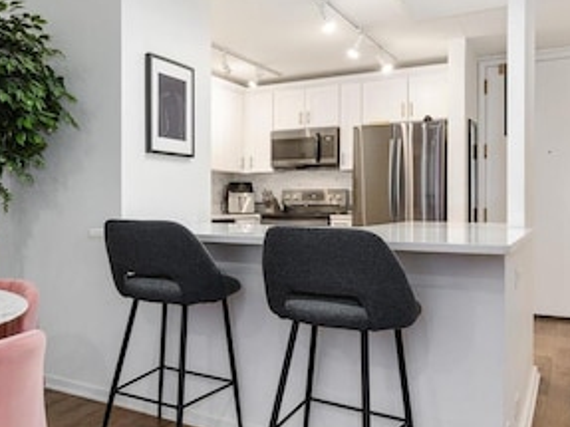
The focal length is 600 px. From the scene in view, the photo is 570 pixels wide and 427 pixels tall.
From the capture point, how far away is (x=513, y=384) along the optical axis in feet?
8.19

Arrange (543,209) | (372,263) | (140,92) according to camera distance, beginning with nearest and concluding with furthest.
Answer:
(372,263), (140,92), (543,209)

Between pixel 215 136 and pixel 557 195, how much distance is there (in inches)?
119

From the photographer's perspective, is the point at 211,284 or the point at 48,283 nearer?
the point at 211,284

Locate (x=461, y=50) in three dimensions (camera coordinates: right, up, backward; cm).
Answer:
(138, 132, -508)

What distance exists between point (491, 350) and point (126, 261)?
4.60 feet

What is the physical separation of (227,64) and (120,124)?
275cm

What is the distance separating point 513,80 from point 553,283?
2.98 m

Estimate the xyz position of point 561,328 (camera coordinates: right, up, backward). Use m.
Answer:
(2.19, -0.94, -5.27)

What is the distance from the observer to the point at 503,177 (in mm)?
5606

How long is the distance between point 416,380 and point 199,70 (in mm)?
2110

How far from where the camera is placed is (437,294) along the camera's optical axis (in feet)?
7.60

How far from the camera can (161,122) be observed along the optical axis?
3158 millimetres

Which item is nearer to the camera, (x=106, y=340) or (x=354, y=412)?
(x=354, y=412)

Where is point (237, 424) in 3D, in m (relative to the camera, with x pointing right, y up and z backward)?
(-0.23, -0.94, -2.69)

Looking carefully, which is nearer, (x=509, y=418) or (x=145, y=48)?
(x=509, y=418)

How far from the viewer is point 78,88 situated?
120 inches

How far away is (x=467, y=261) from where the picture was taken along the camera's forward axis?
2266mm

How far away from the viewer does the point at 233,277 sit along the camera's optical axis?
105 inches

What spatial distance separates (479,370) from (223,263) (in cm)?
112

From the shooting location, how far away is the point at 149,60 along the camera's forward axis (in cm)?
307

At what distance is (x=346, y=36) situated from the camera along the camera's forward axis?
191 inches

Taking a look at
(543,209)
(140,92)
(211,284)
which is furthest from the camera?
(543,209)
